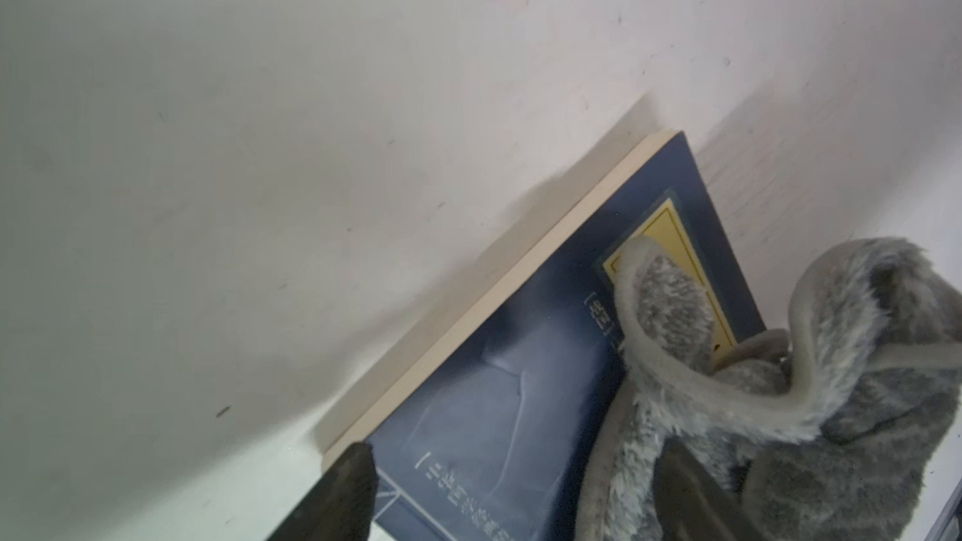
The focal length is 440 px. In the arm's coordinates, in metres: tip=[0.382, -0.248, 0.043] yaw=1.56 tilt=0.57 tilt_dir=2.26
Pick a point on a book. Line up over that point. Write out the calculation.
Book: at (481, 430)
Where the gripper would land: (475, 401)
Error right in the picture: about 0.002 m
Error up in the picture: about -0.009 m
Picture right, in the arm's axes = (cos(yaw), sin(yaw)) = (cos(1.56), sin(1.56)) = (0.011, 1.000)
Picture up, in the arm's axes = (-sin(yaw), cos(yaw)) = (-1.000, 0.011)
Move = error right * picture right + error up * picture up = 0.002 * (0.011, 1.000) + (-0.009) * (-1.000, 0.011) = (0.009, 0.002) m
New position = tip + move = (0.382, -0.248) + (0.009, 0.002) = (0.391, -0.246) m
Distance to move = sqrt(0.009^2 + 0.002^2) = 0.009 m
Already lined up (within 0.02 m)? 0.009 < 0.02, so yes
